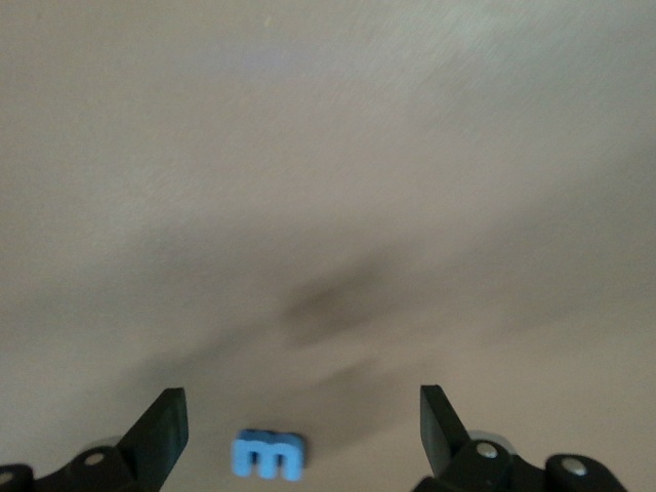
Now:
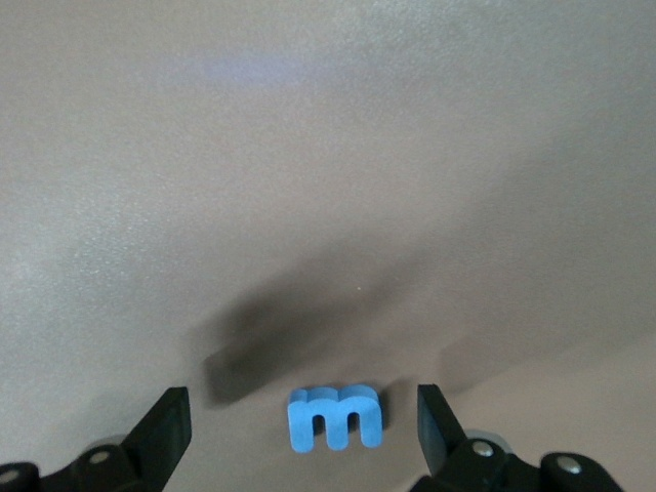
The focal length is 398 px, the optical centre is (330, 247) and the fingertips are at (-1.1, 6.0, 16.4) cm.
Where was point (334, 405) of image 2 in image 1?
[267, 447]
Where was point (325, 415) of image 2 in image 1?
[259, 452]
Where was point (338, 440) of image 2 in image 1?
[268, 472]
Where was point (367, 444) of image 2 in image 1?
[289, 478]
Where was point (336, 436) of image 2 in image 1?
[266, 469]
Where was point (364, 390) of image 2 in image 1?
[291, 439]
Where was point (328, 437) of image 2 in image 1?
[260, 469]
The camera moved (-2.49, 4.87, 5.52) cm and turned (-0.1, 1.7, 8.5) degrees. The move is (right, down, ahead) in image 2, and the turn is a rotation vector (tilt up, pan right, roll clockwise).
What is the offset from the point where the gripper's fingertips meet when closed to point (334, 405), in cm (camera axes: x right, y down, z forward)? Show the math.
Match in image 1: (267, 447)
Lens distortion: small
Without the rotation = (267, 447) rotated by (0.1, -1.7, -8.5) degrees = (285, 455)
Parallax in y = 455 - 405 = 50 px
Pixels from centre = 455 - 247 = 208 px
Depth = (focal length × move down - pixels from centre × move ahead) / parallax = (398 × 4.87 - 208 × 5.52) / 50 = (1938.26 - 1148.16) / 50 = 790.1 / 50 = 15.8 cm
Right of the camera = (x - centre x) × depth / focal length = (334 - 330) × 15.8 / 398 = 0.2 cm
Down from the camera = (y - centre y) × depth / focal length = (405 - 247) × 15.8 / 398 = 6.3 cm
Offset = (right, down, depth) - fingertips = (0.2, 6.3, 15.8) - (-1.1, 6.0, 16.4) = (1.3, 0.3, -0.6) cm
If I closed now, would that point be between the fingertips? yes
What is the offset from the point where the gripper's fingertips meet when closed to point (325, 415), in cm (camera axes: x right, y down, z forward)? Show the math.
Match in image 1: (259, 452)
Lens distortion: small
Without the rotation = (259, 452) rotated by (0.1, -1.7, -8.5) degrees = (278, 461)
Parallax in x = 278 - 325 = -47 px
Pixels from centre = 278 - 330 = -52 px
Depth = (focal length × move right - pixels from centre × move ahead) / parallax = (398 × (-2.49) - (-52) × 5.52) / (-47) = (-991.02 - (-287.04)) / (-47) = -703.98 / (-47) = 15.0 cm
Right of the camera = (x - centre x) × depth / focal length = (325 - 330) × 15.0 / 398 = -0.2 cm
Down from the camera = (y - centre y) × depth / focal length = (415 - 247) × 15.0 / 398 = 6.3 cm
Offset = (right, down, depth) - fingertips = (-0.2, 6.3, 15.0) - (-1.1, 6.0, 16.4) = (0.9, 0.3, -1.4) cm
If I closed now, would that point be between the fingertips? yes
